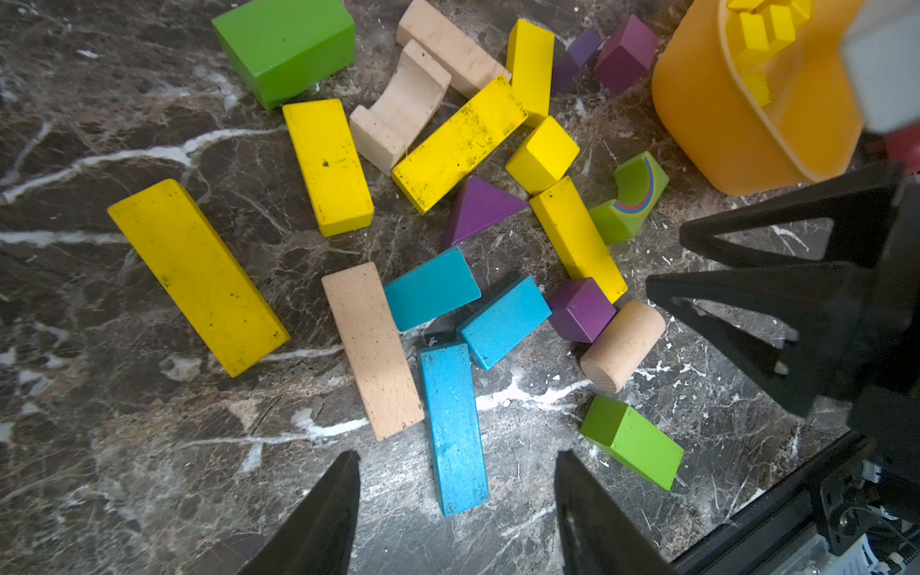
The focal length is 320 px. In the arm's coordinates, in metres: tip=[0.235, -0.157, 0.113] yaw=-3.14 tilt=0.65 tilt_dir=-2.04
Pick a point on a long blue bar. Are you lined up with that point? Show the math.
Long blue bar: at (451, 423)
Where the gripper would land if lowered vertically: (404, 400)
Error right in the image ≈ 0.028 m
Error up in the image ≈ -0.015 m
Image right, in the arm's axes = (cos(yaw), sin(yaw)) = (cos(-3.14), sin(-3.14)) = (-1.000, -0.002)
Image up, in the arm's axes = (-sin(yaw), cos(yaw)) = (0.002, -1.000)
Move = error right * image right + error up * image up = 0.028 * (-1.000, -0.002) + (-0.015) * (0.002, -1.000) = (-0.028, 0.015) m
Goal = tip + move = (0.235, -0.157) + (-0.028, 0.015) = (0.207, -0.142) m
Length of the move = sqrt((-0.028)^2 + 0.015^2) = 0.032 m
Lined up (within 0.02 m)? 0.032 >= 0.02, so no
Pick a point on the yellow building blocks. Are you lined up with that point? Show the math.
Yellow building blocks: at (458, 144)
Where the gripper would land if lowered vertically: (404, 400)
Error right in the image ≈ 0.029 m
Error up in the image ≈ 0.140 m
Image right, in the arm's axes = (cos(yaw), sin(yaw)) = (cos(-3.14), sin(-3.14)) = (-1.000, -0.002)
Image up, in the arm's axes = (-sin(yaw), cos(yaw)) = (0.002, -1.000)
Move = error right * image right + error up * image up = 0.029 * (-1.000, -0.002) + 0.140 * (0.002, -1.000) = (-0.029, -0.140) m
Goal = tip + move = (0.235, -0.157) + (-0.029, -0.140) = (0.206, -0.297) m
Length of the move = sqrt((-0.029)^2 + (-0.140)^2) = 0.143 m
Lined up (within 0.02 m)? 0.143 >= 0.02, so no
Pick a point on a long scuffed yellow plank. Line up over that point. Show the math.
Long scuffed yellow plank: at (196, 276)
Where the gripper would land if lowered vertically: (404, 400)
Error right in the image ≈ -0.100 m
Error up in the image ≈ 0.061 m
Image right, in the arm's axes = (cos(yaw), sin(yaw)) = (cos(-3.14), sin(-3.14)) = (-1.000, -0.002)
Image up, in the arm's axes = (-sin(yaw), cos(yaw)) = (0.002, -1.000)
Move = error right * image right + error up * image up = -0.100 * (-1.000, -0.002) + 0.061 * (0.002, -1.000) = (0.100, -0.061) m
Goal = tip + move = (0.235, -0.157) + (0.100, -0.061) = (0.335, -0.218) m
Length of the move = sqrt(0.100^2 + (-0.061)^2) = 0.117 m
Lined up to begin with (within 0.02 m)? 0.117 >= 0.02, so no
